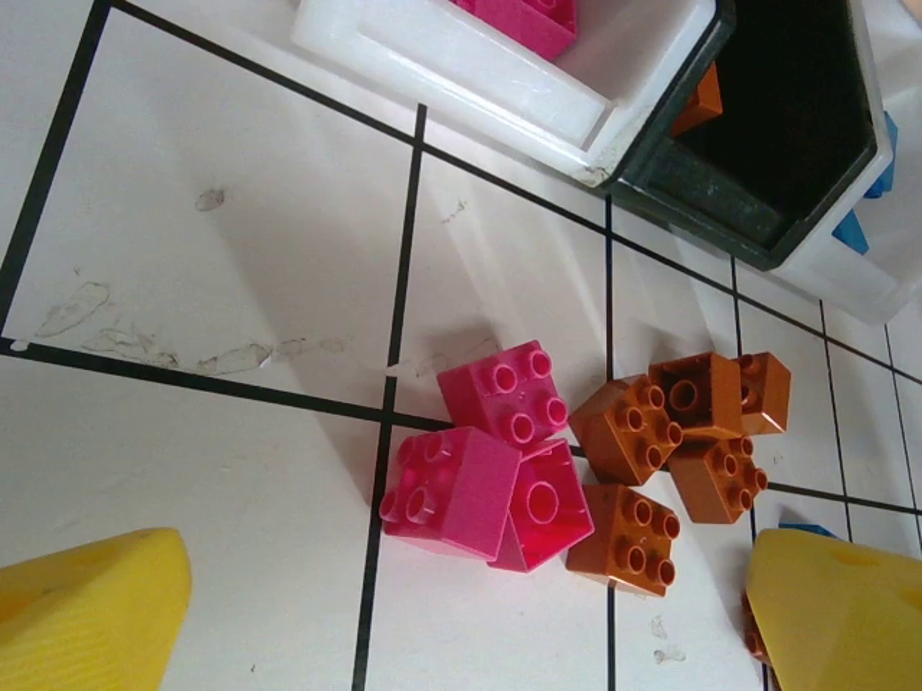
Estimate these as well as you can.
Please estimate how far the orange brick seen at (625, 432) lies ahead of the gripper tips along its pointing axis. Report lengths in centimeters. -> 10.3
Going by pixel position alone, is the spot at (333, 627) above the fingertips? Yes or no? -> No.
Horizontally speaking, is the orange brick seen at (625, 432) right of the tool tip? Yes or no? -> Yes.
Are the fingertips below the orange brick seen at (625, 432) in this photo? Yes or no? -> Yes.
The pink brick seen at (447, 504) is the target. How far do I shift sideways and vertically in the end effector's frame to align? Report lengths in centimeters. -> 0.5 to the left; 2.9 down
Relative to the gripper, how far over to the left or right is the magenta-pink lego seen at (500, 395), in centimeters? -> 1.1 to the right
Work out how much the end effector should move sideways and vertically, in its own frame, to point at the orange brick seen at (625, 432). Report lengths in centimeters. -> 5.9 to the right; 4.7 down
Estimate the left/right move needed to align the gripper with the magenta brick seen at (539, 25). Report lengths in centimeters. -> 3.0 to the right
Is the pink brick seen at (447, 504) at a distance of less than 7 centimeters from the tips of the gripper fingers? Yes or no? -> Yes.
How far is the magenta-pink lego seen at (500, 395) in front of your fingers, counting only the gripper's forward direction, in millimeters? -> 84
